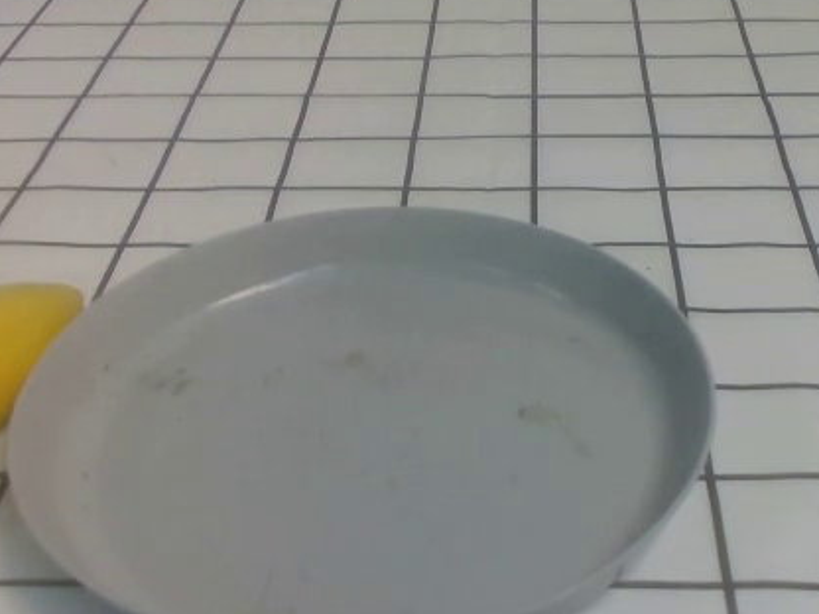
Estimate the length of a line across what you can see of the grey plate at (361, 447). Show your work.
Real span ≈ 19.3 cm
Edge pixels: (7, 461), (711, 420)
Span in pixels = √((711 - 7)² + (461 - 420)²) = 705 px
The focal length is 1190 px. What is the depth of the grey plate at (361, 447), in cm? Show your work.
Distance from the camera = focal length · real span / span in pixels = 1190 · 19.3 / 705 = 32.6 cm
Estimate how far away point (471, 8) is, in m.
0.631
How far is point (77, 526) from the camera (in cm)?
32.0
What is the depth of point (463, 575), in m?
0.312
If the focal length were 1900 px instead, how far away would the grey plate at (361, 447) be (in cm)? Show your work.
Distance from the camera = focal length · real span / span in pixels = 1900 · 19.3 / 705 = 52.0 cm
